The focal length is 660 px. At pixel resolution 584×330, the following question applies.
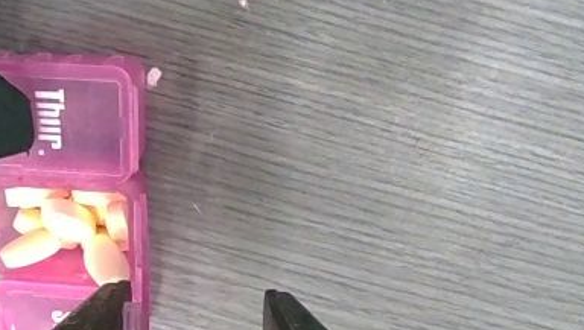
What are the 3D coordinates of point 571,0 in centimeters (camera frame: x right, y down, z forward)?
(6.3, -3.7, 16.6)

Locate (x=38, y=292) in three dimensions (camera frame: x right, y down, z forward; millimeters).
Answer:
(-66, 33, 161)

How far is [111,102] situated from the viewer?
0.148 meters

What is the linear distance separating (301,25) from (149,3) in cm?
3.7

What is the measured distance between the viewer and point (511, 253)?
18.7cm

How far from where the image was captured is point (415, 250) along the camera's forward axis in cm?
18.6

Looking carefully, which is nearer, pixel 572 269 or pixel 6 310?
pixel 6 310

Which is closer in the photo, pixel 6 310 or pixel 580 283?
pixel 6 310

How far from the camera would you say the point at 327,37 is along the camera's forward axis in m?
0.166

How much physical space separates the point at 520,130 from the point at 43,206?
121 millimetres

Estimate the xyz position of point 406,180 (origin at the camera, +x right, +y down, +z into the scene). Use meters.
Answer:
(0.029, 0.004, 0.179)

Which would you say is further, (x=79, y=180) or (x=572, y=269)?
(x=572, y=269)

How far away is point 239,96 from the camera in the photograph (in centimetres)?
17.1

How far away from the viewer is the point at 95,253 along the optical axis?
0.523 feet

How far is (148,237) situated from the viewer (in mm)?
168

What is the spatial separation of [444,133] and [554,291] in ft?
0.188

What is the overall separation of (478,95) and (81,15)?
0.330ft

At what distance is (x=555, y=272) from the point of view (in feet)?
0.620

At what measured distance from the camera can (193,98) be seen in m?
0.170

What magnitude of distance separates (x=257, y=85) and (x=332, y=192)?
0.115 feet

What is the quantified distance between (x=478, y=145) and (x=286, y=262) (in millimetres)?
59
